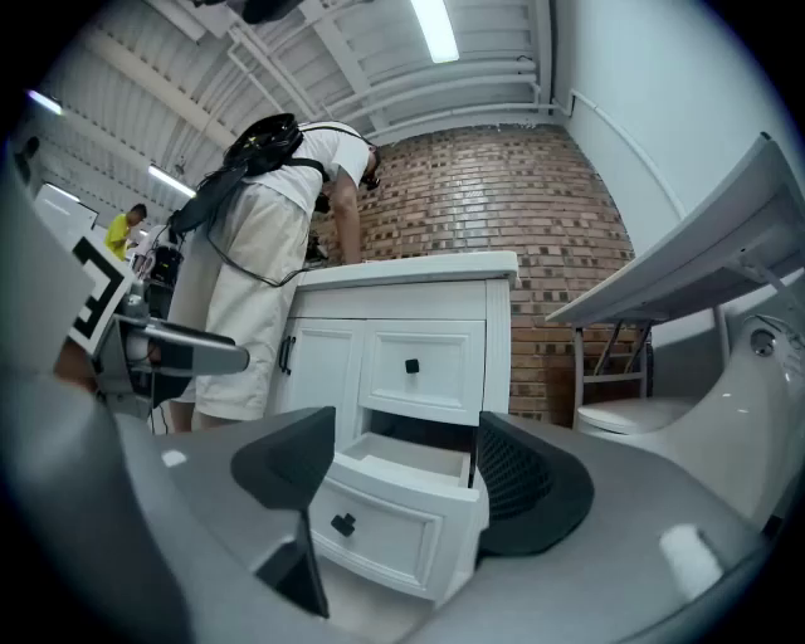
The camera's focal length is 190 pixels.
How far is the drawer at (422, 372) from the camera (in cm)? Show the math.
Real size ≈ 20.6 cm
Endpoints: (419, 417), (426, 321)
Size in pixels = √((426 - 419)² + (417 - 321)²) = 96 px
Distance = focal length × real size / size in pixels = 190 × 20.6 / 96 = 40.8 cm
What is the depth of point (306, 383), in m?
0.508
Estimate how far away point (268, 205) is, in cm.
40.9
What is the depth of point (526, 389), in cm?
68.5
